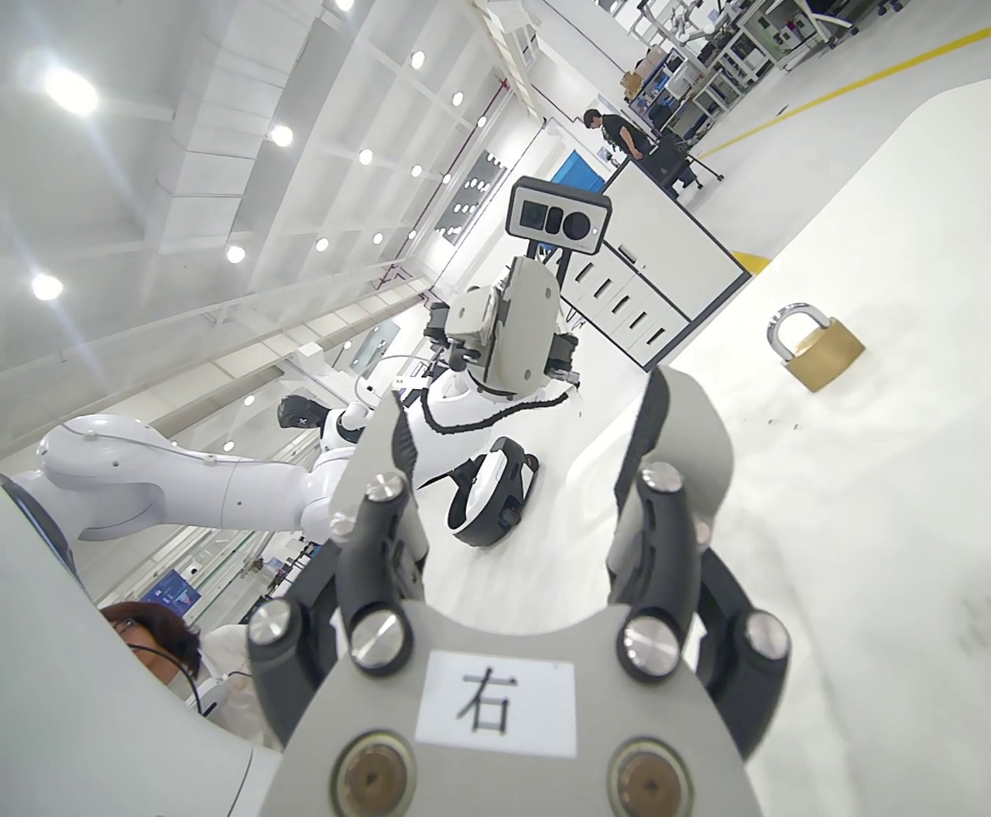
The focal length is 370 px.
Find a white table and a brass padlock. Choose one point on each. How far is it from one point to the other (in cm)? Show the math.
White table: pixel (851, 525), depth ≈ 18.4 cm
Brass padlock: pixel (821, 353), depth ≈ 24.4 cm
Difference across the image ≈ 10.3 cm
Depth difference = 24.4 − 18.4 = 6.0 cm
Distance = √(difference across the image² + depth difference²) = √(10.3² + 6.0²) = 11.9 cm
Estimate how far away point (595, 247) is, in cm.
23.4
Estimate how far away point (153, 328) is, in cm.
337.7
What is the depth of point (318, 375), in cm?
493.9
